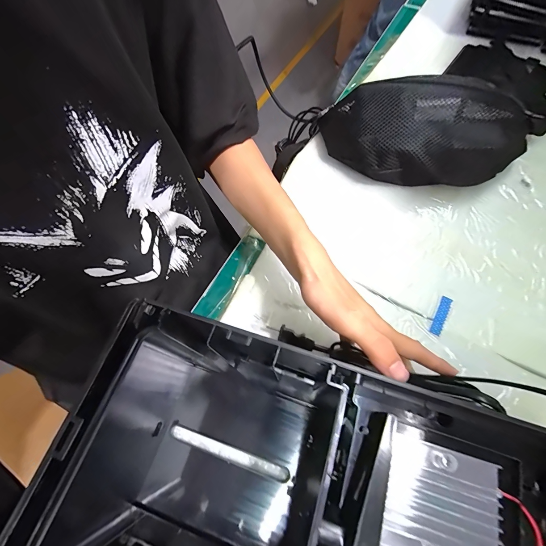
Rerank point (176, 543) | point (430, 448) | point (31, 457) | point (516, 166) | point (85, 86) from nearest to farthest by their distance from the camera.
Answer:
1. point (85, 86)
2. point (430, 448)
3. point (176, 543)
4. point (516, 166)
5. point (31, 457)

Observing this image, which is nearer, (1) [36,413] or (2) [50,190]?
(2) [50,190]

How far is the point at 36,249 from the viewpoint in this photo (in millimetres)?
207

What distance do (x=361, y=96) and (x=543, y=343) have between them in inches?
14.33

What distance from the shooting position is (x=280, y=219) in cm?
27.9

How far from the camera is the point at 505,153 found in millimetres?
365

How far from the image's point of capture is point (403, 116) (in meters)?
0.366

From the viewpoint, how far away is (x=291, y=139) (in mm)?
519

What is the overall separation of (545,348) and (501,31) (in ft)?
1.915

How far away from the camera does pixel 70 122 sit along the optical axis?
0.183 meters

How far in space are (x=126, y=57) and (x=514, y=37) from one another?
2.306ft

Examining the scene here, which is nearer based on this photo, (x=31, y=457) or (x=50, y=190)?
(x=50, y=190)

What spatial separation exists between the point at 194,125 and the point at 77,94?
123 millimetres

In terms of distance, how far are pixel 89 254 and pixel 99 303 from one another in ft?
0.264

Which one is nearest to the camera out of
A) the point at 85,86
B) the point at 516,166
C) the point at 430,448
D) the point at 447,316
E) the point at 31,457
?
the point at 85,86

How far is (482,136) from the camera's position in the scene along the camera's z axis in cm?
36.7

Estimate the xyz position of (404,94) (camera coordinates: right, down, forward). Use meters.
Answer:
(0.169, -0.229, 0.371)

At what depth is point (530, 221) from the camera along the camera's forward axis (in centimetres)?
37.9

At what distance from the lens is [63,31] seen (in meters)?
0.154

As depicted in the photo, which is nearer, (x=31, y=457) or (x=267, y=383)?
(x=267, y=383)

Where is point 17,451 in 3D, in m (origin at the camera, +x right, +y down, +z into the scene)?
(-0.519, 0.364, 0.586)

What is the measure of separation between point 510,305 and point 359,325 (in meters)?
0.247

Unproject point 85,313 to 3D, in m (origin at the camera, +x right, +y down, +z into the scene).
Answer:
(-0.190, 0.041, 0.293)
